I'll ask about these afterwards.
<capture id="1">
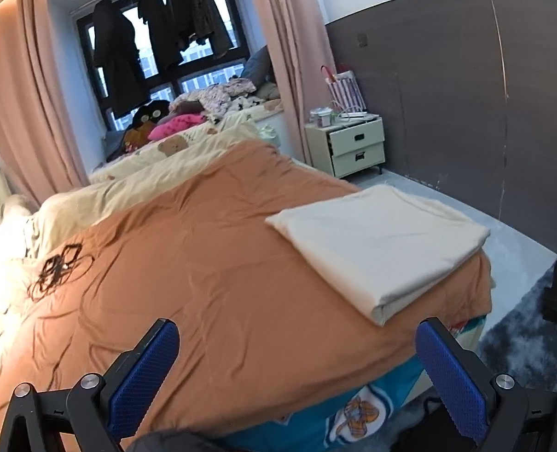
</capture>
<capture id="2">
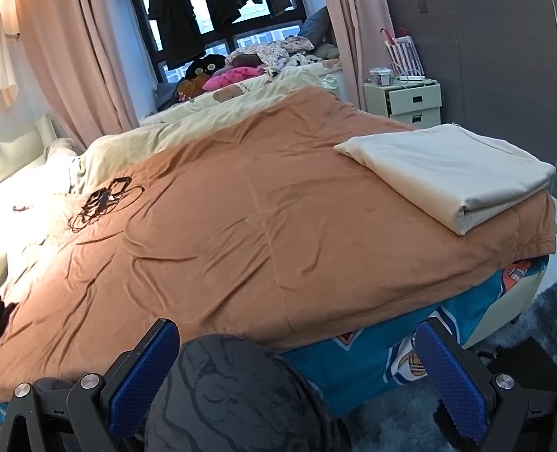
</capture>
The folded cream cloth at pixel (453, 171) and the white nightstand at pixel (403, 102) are 128.4 cm apart.
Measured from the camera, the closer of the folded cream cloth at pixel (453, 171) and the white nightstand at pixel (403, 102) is the folded cream cloth.
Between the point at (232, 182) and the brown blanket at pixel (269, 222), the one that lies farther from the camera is the point at (232, 182).
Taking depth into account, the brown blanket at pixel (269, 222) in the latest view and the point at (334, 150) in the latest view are 32.1 cm apart.
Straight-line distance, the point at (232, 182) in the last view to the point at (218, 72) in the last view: 160.5 cm.
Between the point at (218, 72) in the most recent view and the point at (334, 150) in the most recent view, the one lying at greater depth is the point at (218, 72) in the most recent view.
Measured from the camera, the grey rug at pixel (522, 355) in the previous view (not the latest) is 57.1 cm away.
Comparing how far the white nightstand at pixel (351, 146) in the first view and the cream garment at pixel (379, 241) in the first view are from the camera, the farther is the white nightstand.
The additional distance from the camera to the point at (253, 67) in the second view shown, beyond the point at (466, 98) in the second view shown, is 50.4 cm.
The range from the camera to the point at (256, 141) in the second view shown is 97.2 cm.
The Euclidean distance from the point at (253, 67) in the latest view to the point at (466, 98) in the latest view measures 142.2 cm.
